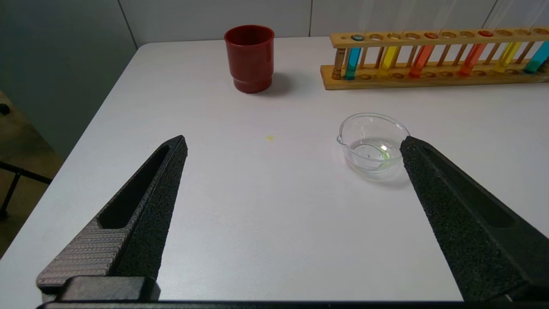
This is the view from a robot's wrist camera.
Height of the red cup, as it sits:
9 cm
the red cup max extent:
12 cm
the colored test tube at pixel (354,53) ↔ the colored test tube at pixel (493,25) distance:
44 cm
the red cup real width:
7 cm
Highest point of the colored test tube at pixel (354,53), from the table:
7 cm
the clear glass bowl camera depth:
40 cm
